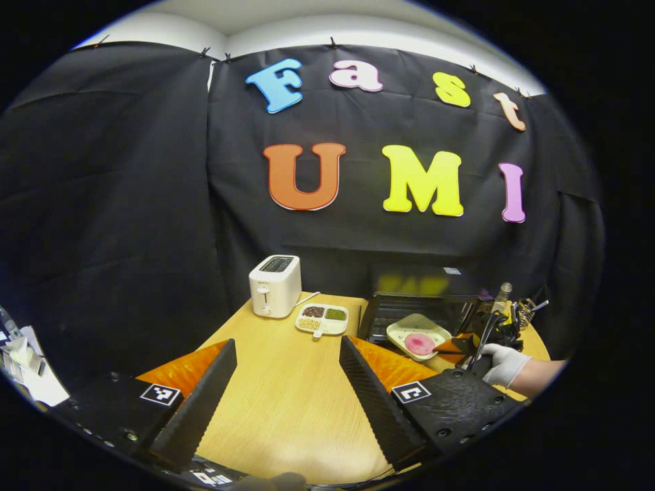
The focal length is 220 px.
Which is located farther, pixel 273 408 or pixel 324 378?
pixel 324 378

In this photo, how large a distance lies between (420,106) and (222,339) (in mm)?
1250

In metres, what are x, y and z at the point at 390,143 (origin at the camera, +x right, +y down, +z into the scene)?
(0.273, -0.465, 0.776)

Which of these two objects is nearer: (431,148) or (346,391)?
(346,391)

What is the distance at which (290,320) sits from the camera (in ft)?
2.085

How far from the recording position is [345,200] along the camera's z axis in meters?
0.835

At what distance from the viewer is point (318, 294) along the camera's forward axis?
81.5cm

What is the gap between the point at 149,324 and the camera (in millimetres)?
544

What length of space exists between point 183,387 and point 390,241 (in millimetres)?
841

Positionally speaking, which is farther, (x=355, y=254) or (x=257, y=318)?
(x=355, y=254)

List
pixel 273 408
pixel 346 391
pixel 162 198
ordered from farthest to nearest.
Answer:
pixel 162 198 → pixel 346 391 → pixel 273 408

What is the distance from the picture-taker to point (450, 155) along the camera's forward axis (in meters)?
0.754

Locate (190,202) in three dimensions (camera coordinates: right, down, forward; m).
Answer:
(-0.503, -0.188, 0.684)

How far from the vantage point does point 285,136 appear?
777 mm

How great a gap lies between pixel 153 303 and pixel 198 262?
26.7 centimetres

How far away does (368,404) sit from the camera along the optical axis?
0.084 meters

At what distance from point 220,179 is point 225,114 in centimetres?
34.4

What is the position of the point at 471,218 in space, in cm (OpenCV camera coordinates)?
(62.1, -13.0, 77.5)

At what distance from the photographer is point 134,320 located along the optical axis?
19.16 inches

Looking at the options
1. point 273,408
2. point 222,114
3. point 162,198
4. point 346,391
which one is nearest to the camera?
point 273,408

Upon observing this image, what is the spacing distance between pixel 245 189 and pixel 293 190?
0.633 feet

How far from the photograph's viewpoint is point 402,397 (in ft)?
0.219

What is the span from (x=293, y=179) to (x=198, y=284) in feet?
2.031
